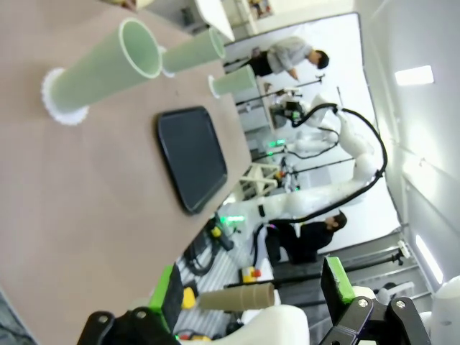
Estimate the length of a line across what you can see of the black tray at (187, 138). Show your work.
True span: about 26.1 cm
Edge pixels: (178, 110), (208, 201)
Span in the image = sqrt((208 - 178)^2 + (201 - 110)^2) = 96 px
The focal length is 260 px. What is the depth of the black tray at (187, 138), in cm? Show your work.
Depth = focal length * true span / span in the image = 260 * 26.1 / 96 = 70.7 cm
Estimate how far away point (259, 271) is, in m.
1.233
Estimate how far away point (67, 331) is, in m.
0.254
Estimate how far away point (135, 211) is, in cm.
45.6
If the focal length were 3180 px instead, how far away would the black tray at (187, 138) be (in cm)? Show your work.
Depth = focal length * true span / span in the image = 3180 * 26.1 / 96 = 864.6 cm
